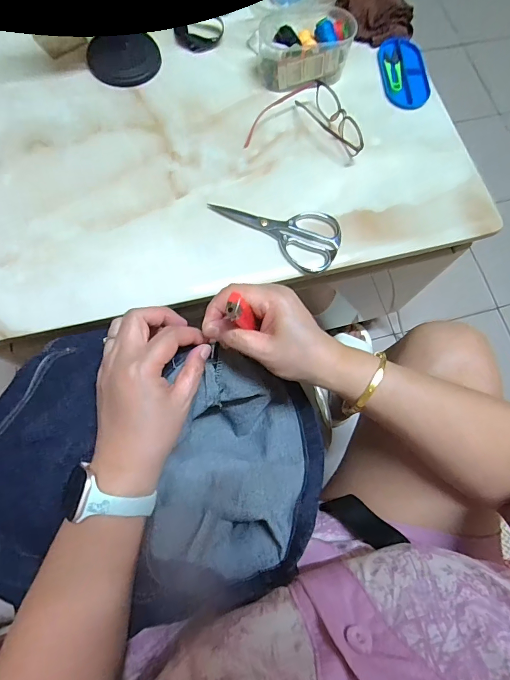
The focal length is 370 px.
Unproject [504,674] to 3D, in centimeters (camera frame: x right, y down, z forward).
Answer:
(12.6, 16.9, 18.9)

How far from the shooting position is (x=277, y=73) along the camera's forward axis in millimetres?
567

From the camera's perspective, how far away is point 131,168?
0.523m

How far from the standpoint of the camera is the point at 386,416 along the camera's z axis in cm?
33.3

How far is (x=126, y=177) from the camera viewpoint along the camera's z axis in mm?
517

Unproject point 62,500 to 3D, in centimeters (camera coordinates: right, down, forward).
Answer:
(-16.6, 13.8, 32.1)

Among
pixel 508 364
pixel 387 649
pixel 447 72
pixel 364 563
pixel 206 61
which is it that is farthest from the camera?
pixel 447 72

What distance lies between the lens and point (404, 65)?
0.610 metres

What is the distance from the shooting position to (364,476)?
1.450 feet

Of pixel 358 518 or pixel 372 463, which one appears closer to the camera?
pixel 358 518

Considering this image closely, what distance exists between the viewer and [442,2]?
1507mm

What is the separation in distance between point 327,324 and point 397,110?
0.457m

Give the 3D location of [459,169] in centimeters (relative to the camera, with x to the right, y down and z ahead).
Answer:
(30.1, -25.1, 55.1)

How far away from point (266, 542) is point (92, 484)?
0.160 metres

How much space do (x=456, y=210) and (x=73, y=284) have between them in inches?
21.33

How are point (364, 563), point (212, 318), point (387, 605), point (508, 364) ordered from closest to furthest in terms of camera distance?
point (387, 605), point (364, 563), point (212, 318), point (508, 364)

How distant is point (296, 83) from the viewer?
575mm

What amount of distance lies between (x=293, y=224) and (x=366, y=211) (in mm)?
107

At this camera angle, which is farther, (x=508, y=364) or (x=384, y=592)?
(x=508, y=364)

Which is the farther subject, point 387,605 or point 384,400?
point 384,400

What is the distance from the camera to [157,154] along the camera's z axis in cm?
53.8

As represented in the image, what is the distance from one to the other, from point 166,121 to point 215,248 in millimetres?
224

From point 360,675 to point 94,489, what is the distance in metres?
0.207
